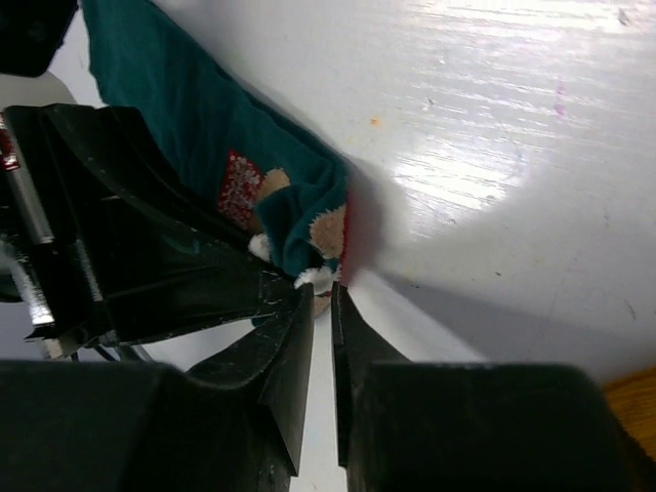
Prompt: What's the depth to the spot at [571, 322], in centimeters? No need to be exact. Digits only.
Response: 11

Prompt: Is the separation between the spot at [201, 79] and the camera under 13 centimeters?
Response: no

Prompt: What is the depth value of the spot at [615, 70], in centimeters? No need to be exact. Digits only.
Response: 9

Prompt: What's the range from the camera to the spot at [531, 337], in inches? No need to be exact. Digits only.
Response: 5

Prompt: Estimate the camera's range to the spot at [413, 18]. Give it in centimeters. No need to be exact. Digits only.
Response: 11

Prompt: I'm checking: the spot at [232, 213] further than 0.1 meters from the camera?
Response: yes

